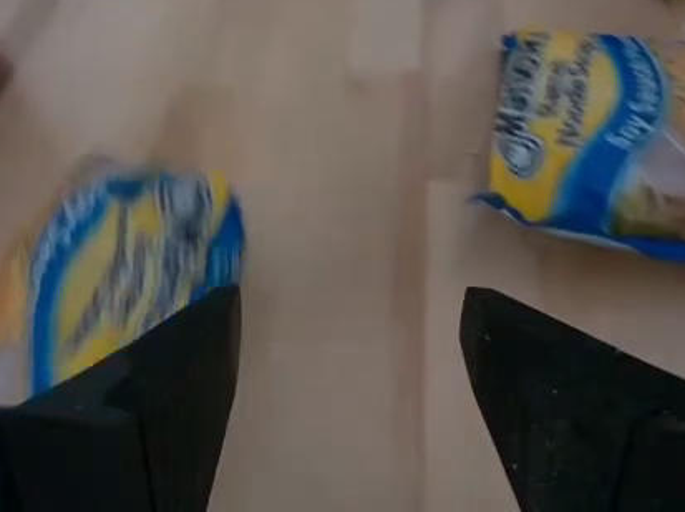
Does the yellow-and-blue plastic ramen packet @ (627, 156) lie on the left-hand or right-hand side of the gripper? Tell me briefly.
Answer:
Right, that's it.
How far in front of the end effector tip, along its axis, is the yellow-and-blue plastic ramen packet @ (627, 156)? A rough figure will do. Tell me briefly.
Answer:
0.12 metres in the pointing direction.
